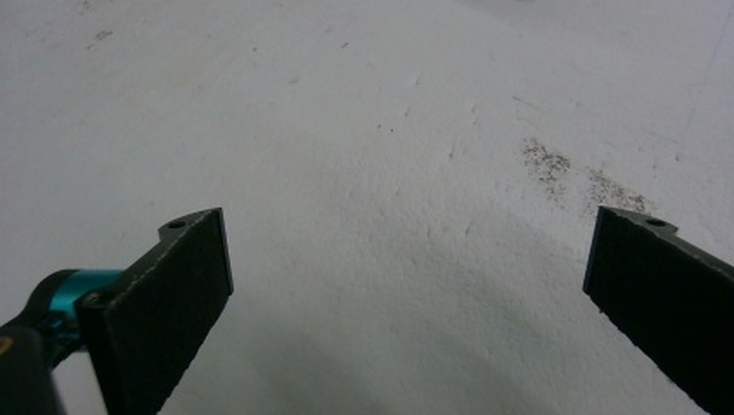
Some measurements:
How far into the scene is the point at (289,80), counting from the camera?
17 cm
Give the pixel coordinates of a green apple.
Not in the image
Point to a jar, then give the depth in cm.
Not found
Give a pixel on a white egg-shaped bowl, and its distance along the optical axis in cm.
Not in view
